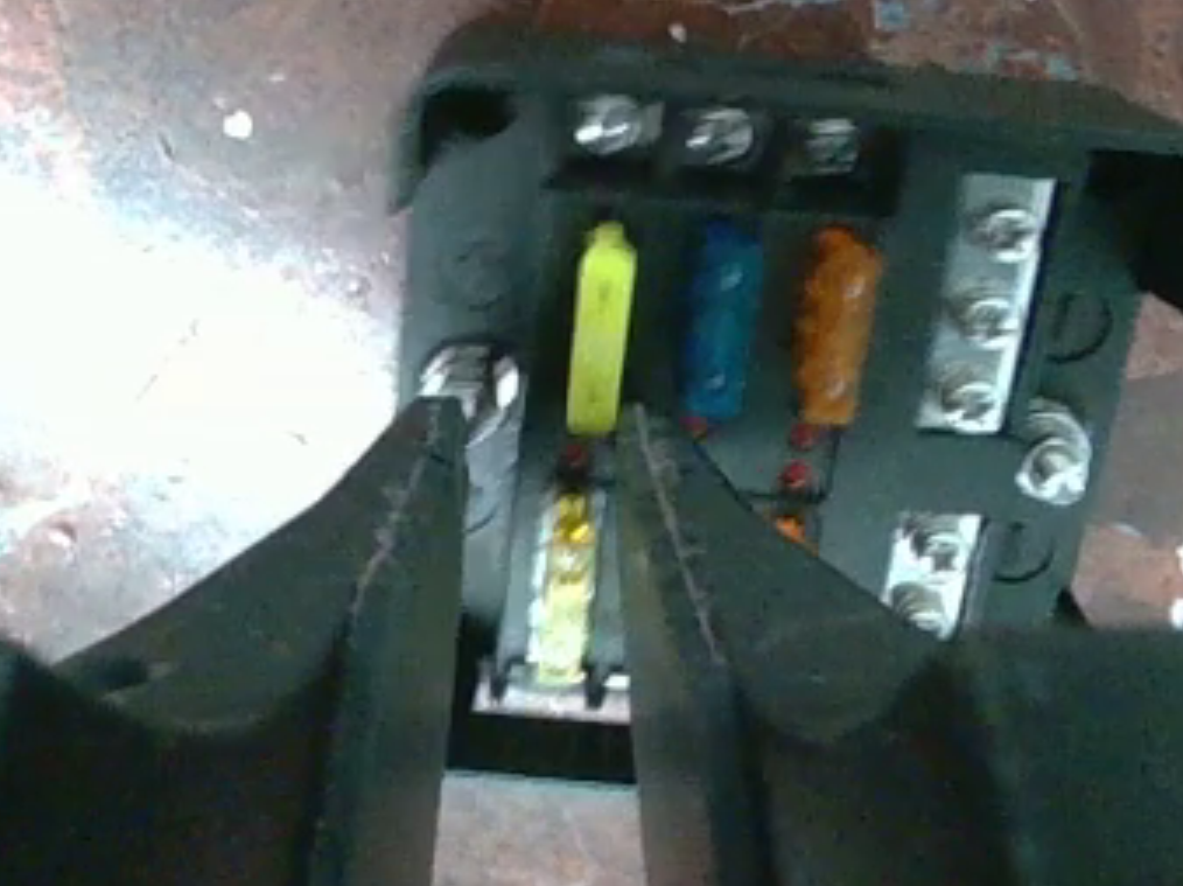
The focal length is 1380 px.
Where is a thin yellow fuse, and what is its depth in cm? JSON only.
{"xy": [603, 267], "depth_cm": 13.8}
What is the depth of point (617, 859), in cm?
20.2
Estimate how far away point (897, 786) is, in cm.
4.3
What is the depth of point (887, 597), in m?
0.15
